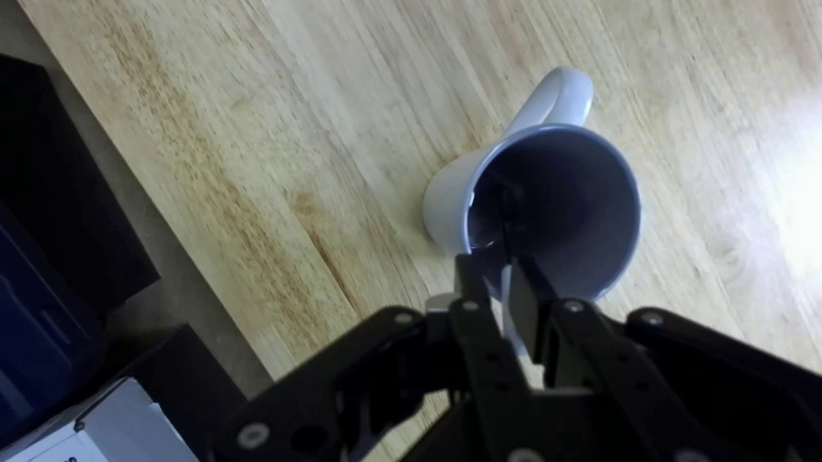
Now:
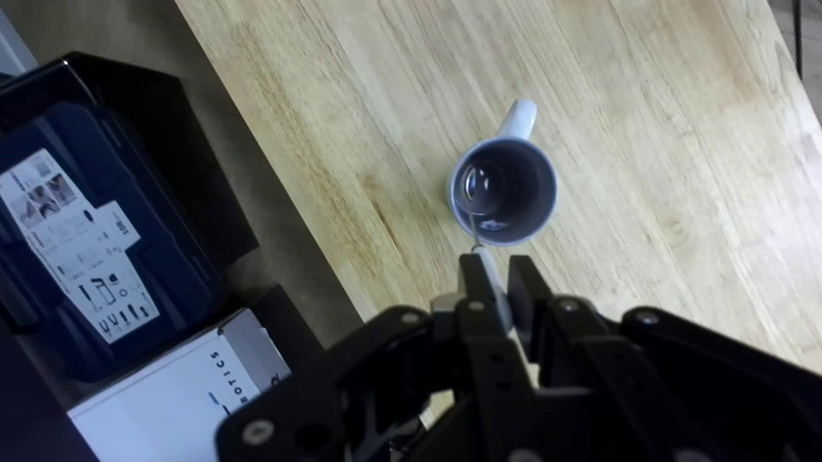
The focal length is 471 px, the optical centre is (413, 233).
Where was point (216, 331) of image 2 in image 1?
[72, 426]
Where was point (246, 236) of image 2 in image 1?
[141, 267]
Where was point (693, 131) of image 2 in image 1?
[750, 127]
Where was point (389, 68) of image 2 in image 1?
[332, 26]
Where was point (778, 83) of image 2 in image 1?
out of view
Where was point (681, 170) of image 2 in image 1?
[735, 180]
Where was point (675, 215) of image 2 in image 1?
[728, 240]
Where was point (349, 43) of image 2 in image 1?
out of view
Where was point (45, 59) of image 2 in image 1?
out of view
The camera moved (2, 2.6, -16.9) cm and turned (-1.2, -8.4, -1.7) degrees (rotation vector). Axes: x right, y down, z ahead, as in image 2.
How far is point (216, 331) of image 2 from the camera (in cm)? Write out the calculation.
Same point in image 1: (72, 426)
Lens distortion: small
With the camera's turn undone = (72, 426) rotated by (1.2, 8.4, 1.7) degrees = (165, 390)
Shift in y = 390 - 331 = 59 px
Pixels from centre = 390 - 233 = 157 px
Depth = (focal length * move down - pixels from centre * move ahead) / shift = (471 * 2.6 - 157 * (-16.9)) / 59 = (1224.6 - (-2653.3)) / 59 = 3877.9 / 59 = 65.7 cm
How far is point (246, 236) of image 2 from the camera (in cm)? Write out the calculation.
Same point in image 1: (141, 267)
Lens distortion: small
With the camera's turn undone = (141, 267) rotated by (1.2, 8.4, 1.7) degrees = (226, 249)
Shift in x = 226 - 246 = -20 px
Pixels from centre = 226 - 413 = -187 px
Depth = (focal length * move right - pixels from centre * move ahead) / shift = (471 * 2 - (-187) * (-16.9)) / (-20) = (942 - 3160.3) / (-20) = -2218.3 / (-20) = 110.9 cm
